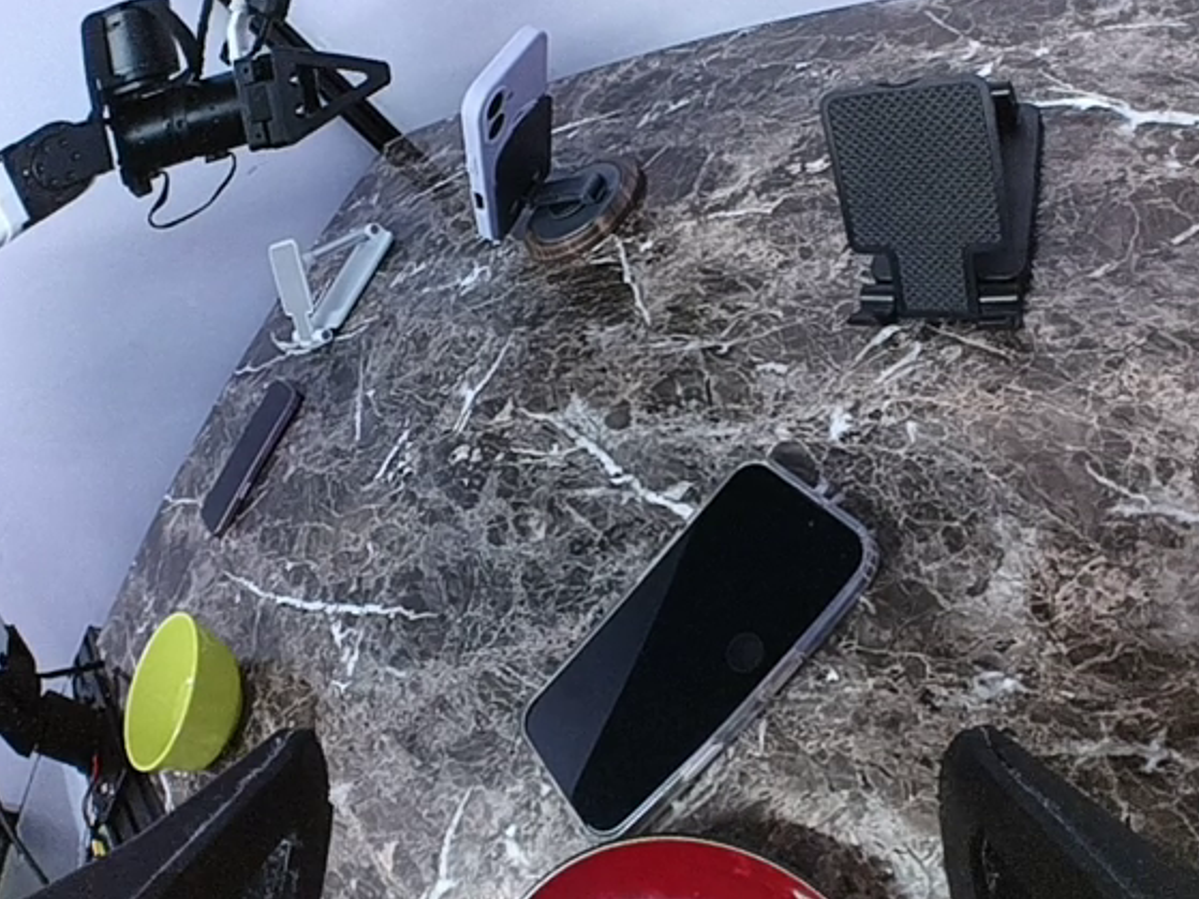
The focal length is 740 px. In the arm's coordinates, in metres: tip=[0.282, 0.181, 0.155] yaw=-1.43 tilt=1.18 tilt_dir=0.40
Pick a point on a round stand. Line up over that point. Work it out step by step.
Round stand: at (569, 222)
Going straight down, the gripper lands at: (889, 826)
Gap right in the image: about -0.134 m
Gap up in the image: about 0.360 m
Image right, in the arm's axes = (cos(yaw), sin(yaw)) = (cos(-1.43), sin(-1.43)) = (0.140, -0.990)
Image up, in the arm's axes = (-sin(yaw), cos(yaw)) = (0.990, 0.140)
Move = gap right * image right + gap up * image up = -0.134 * (0.140, -0.990) + 0.360 * (0.990, 0.140) = (0.338, 0.183) m
Goal = tip + move = (0.282, 0.181) + (0.338, 0.183) = (0.620, 0.364) m
Length of the move = sqrt(0.338^2 + 0.183^2) = 0.384 m
Already lined up (within 0.02 m)? 0.384 >= 0.02, so no
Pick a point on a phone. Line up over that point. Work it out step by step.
Phone: at (768, 565)
Going straight down, the gripper lands at: (889, 826)
Gap right in the image: about -0.030 m
Gap up in the image: about 0.097 m
Image right, in the arm's axes = (cos(yaw), sin(yaw)) = (cos(-1.43), sin(-1.43)) = (0.140, -0.990)
Image up, in the arm's axes = (-sin(yaw), cos(yaw)) = (0.990, 0.140)
Move = gap right * image right + gap up * image up = -0.030 * (0.140, -0.990) + 0.097 * (0.990, 0.140) = (0.092, 0.043) m
Goal = tip + move = (0.282, 0.181) + (0.092, 0.043) = (0.374, 0.224) m
Length of the move = sqrt(0.092^2 + 0.043^2) = 0.102 m
Already lined up (within 0.02 m)? 0.102 >= 0.02, so no
